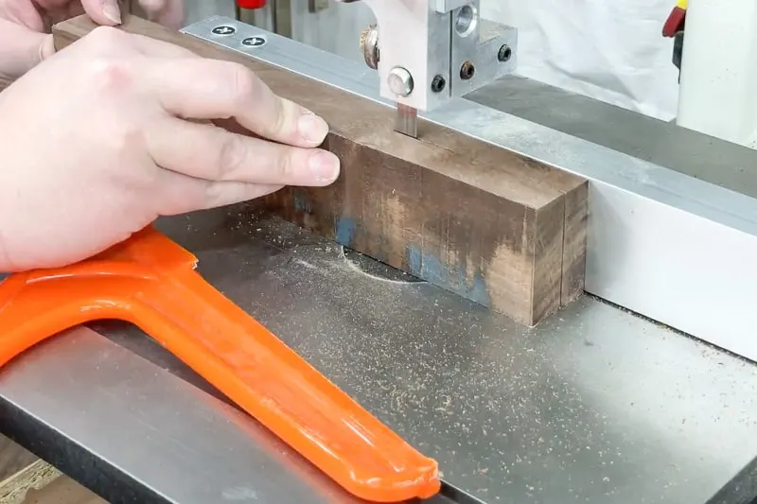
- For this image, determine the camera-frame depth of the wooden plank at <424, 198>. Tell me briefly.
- About 715 millimeters from the camera.
